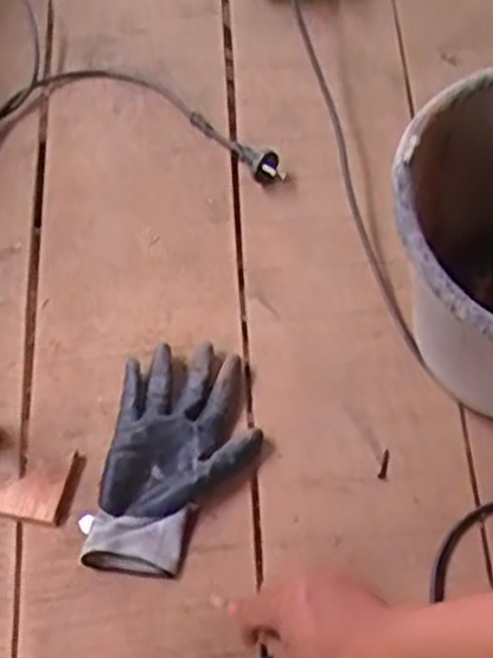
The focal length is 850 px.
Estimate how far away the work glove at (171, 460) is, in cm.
75.9
